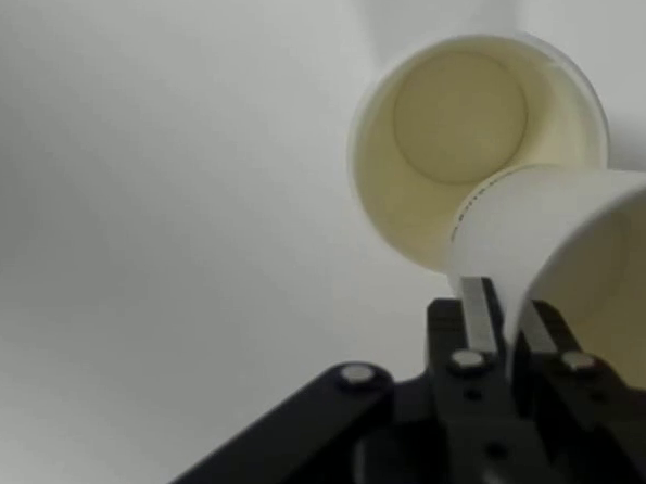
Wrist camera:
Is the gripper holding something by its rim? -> Yes, the gripper is holding a cup by its rim.
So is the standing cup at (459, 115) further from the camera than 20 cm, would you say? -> yes
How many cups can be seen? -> There are two cups.
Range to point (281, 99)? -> Approximately 32.0 cm.
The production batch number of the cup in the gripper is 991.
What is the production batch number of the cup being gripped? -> Batch number 991
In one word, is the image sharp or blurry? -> Blurry
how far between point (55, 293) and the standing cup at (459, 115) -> About 20.8 cm, straight-line.
